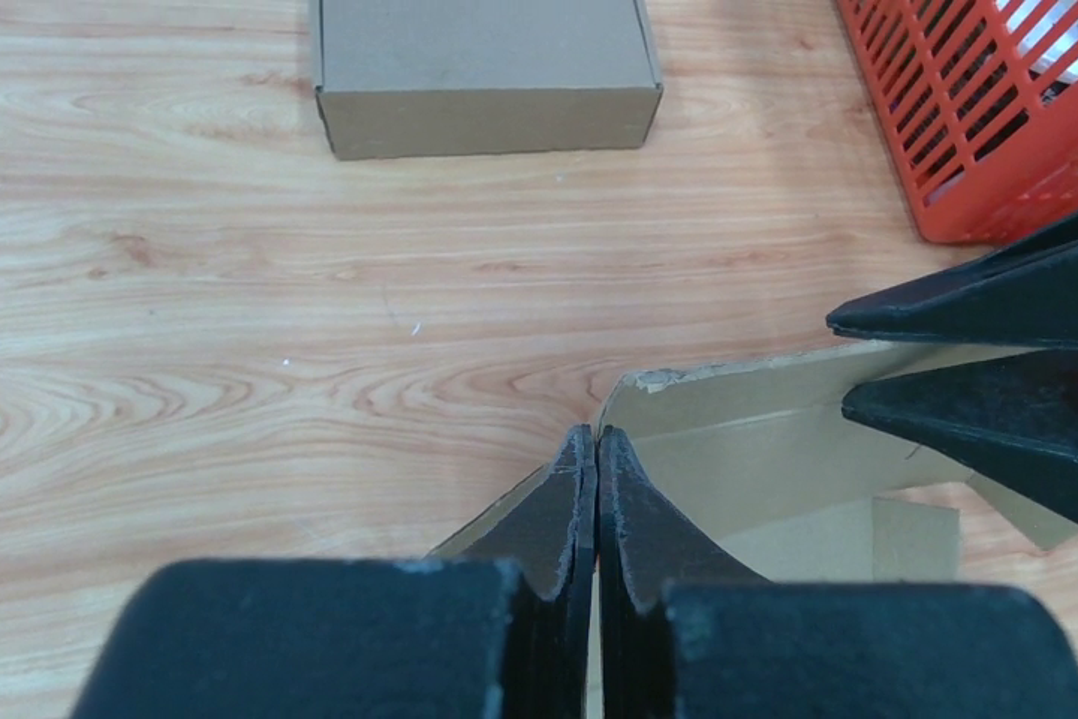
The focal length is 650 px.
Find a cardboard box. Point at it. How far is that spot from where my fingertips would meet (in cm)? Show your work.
Where the fingertips would meet: at (596, 441), depth ~ 14.9 cm
Cardboard box: at (448, 75), depth ~ 33.0 cm
Forward = object depth - fingertip depth = 33.0 - 14.9 = 18.1 cm
Right of the fingertips ~ -7.8 cm
Down from the fingertips ~ -16.6 cm
Distance = sqrt(forward**2 + right**2 + down**2) = sqrt(18.1**2 + (-7.8)**2 + (-16.6)**2) = 25.8 cm
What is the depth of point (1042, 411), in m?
0.163
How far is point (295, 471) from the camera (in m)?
0.301
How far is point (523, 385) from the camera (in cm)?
33.6
